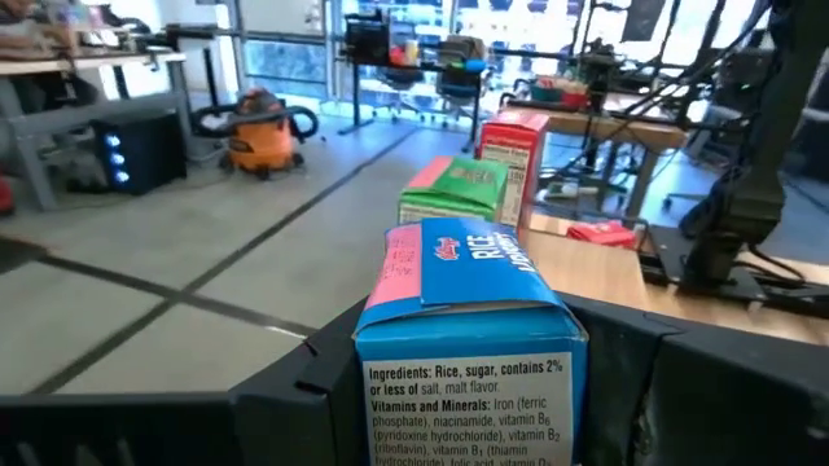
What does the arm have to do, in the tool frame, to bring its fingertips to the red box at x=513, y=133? Right 6.0cm, then up 2.1cm, then forward 22.6cm
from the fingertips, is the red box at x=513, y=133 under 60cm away Yes
